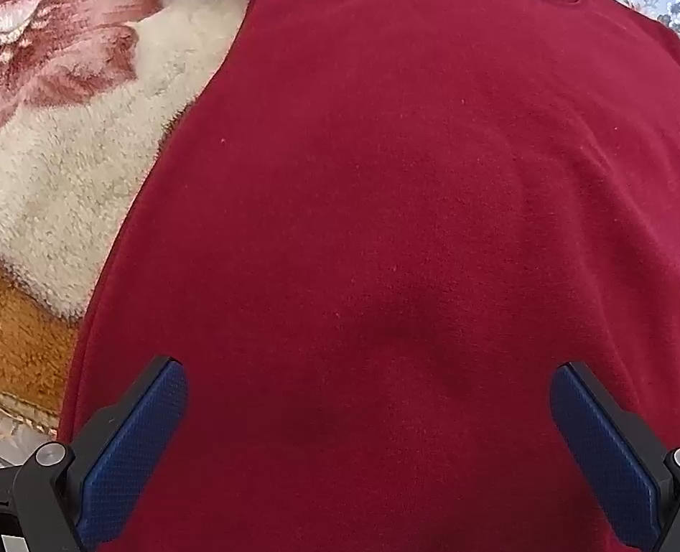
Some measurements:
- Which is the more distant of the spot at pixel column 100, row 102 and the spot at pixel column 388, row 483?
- the spot at pixel column 100, row 102
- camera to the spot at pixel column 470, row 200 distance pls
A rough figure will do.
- approximately 157 mm
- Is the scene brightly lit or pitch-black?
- Bright
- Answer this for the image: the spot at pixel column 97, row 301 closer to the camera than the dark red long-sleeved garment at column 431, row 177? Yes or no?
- yes
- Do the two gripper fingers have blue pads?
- Yes, both do
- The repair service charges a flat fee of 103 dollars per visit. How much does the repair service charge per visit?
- 103 dollars
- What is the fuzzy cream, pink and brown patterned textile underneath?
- the red fabric
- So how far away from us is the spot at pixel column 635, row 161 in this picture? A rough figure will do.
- approximately 184 mm
